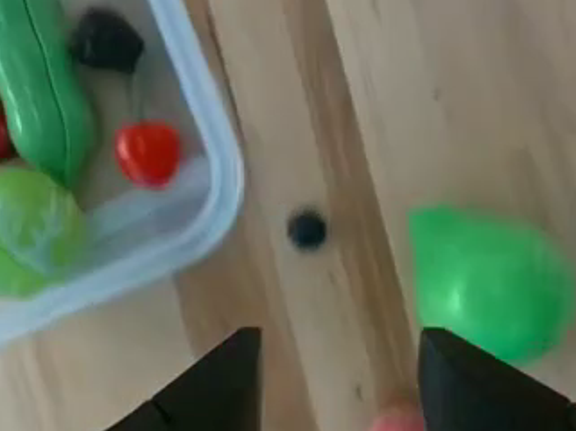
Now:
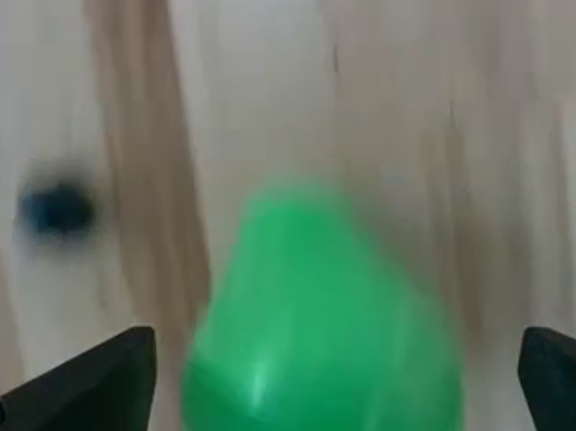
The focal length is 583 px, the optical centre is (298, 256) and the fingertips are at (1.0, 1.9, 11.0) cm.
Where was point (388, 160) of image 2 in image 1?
[488, 180]
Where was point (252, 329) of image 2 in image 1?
[443, 273]
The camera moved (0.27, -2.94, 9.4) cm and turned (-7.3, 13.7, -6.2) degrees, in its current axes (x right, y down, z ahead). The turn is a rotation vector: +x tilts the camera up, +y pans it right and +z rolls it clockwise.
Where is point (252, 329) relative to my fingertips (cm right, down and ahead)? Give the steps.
In image 1: (443, 273)
Lens distortion: small
Corrected for the turn = (443, 273) rotated by (7.3, -13.7, 6.2) degrees = (302, 207)
Parallax in y = 207 − 329 = -122 px
Pixels from centre = 207 − 256 = -49 px
Depth = (focal length × move down − pixels from centre × move ahead) ÷ parallax = (583 × (-2.94) − (-49) × 9.4) ÷ (-122) = (-1714.02 − (-460.6)) ÷ (-122) = -1253.42 ÷ (-122) = 10.3 cm
Right of the camera = (x − centre x) × depth ÷ focal length = (252 − 298) × 10.3 ÷ 583 = -0.8 cm
Down from the camera = (y − centre y) × depth ÷ focal length = (329 − 256) × 10.3 ÷ 583 = 1.3 cm
From the fingertips = (right, down, depth) − fingertips = (-0.8, 1.3, 10.3) − (1.0, 1.9, 11.0) = (-1.8, -0.6, -0.7) cm
Between the fingers? yes
